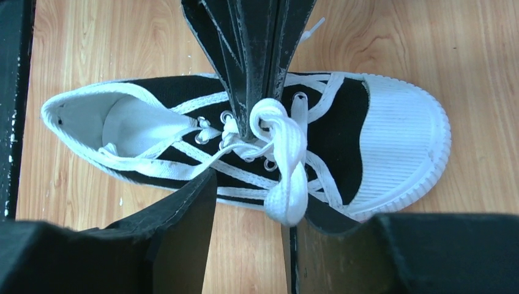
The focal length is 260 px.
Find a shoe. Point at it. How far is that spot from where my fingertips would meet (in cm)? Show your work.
Where the fingertips would meet: pixel (246, 177), depth: about 14.9 cm
Shoe: pixel (357, 125), depth: about 15.1 cm
Ahead = object depth - fingertip depth = 15.1 - 14.9 = 0.2 cm
Right of the fingertips: about 6.4 cm
Down from the fingertips: about -3.0 cm
Total distance = sqrt(ahead^2 + right^2 + down^2) = sqrt(0.2^2 + 6.4^2 + (-3.0)^2) = 7.1 cm
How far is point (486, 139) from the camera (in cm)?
16.5
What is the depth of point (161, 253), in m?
0.065
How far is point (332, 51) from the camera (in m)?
0.202
